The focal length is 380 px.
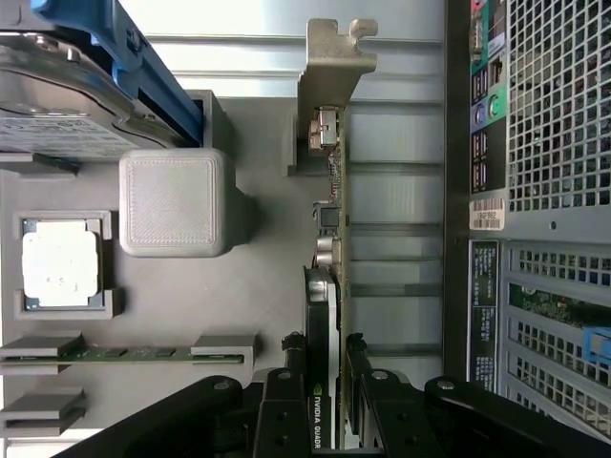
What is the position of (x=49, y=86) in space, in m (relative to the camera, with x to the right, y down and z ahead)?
(-0.073, -0.042, 0.106)

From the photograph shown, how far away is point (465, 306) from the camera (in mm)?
231

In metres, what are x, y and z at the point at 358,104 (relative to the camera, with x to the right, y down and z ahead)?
(0.035, -0.084, 0.244)

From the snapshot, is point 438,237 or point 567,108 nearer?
point 567,108

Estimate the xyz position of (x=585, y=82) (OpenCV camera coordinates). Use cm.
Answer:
(10.6, -5.7, 14.0)

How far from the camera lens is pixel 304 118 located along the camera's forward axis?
164 millimetres

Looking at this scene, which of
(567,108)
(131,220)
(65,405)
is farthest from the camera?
(65,405)

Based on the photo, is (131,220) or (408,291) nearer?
(131,220)

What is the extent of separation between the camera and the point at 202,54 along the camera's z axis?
0.792 ft

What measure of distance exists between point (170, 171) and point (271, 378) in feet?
0.207

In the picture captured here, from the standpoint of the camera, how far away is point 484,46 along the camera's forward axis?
211 mm

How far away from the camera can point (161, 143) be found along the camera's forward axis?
0.180 metres

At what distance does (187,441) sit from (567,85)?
0.183 meters

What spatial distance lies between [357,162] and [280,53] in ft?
0.284

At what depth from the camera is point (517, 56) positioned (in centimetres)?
18.2

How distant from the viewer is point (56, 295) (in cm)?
22.1

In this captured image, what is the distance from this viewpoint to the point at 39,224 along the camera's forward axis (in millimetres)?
221

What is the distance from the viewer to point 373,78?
244 millimetres

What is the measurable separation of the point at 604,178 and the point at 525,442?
0.333 ft

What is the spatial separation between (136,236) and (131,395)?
18.8 cm

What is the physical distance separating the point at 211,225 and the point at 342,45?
0.236 ft

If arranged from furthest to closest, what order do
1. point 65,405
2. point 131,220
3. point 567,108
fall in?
point 65,405, point 567,108, point 131,220

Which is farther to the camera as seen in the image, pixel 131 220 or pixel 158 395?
pixel 158 395
